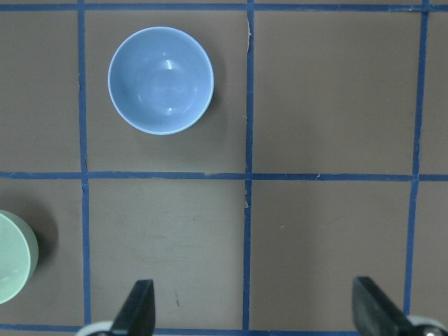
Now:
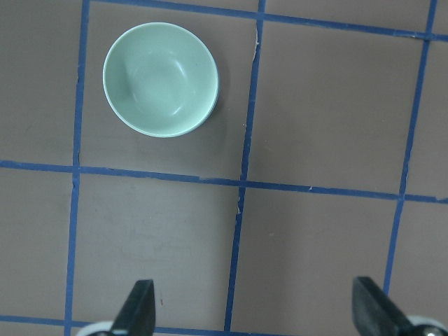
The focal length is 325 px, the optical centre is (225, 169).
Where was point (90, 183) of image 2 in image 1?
[99, 187]
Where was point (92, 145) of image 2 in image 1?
[97, 151]
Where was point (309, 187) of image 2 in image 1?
[317, 175]
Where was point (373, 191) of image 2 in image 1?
[385, 173]
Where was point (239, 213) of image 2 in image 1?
[247, 206]
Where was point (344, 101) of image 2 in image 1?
[345, 83]
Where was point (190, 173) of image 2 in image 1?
[195, 170]
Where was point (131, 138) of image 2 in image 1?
[134, 140]
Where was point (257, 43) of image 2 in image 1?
[249, 34]
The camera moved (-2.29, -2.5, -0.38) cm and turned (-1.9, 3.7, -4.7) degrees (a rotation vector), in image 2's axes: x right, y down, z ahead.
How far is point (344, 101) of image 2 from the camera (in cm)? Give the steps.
Match in image 1: (345, 83)
Lens distortion: small
Corrected for the turn = (345, 83) rotated by (1.9, -3.7, 4.7) degrees = (330, 83)
Shift in y = 83 - 101 = -18 px
Pixels from centre = 83 - 169 = -86 px
Depth = (focal length · move down - pixels from centre · move ahead) / shift = (325 · (-2.5) - (-86) · (-0.38)) / (-18) = (-812.5 - 32.68) / (-18) = -845.18 / (-18) = 47.0 cm
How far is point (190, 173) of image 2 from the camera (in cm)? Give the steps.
Match in image 1: (195, 170)
Lens distortion: small
Corrected for the turn = (195, 170) rotated by (1.9, -3.7, 4.7) degrees = (174, 156)
Shift in y = 156 - 173 = -17 px
Pixels from centre = 156 - 169 = -13 px
Depth = (focal length · move down - pixels from centre · move ahead) / shift = (325 · (-2.5) - (-13) · (-0.38)) / (-17) = (-812.5 - 4.94) / (-17) = -817.44 / (-17) = 48.1 cm
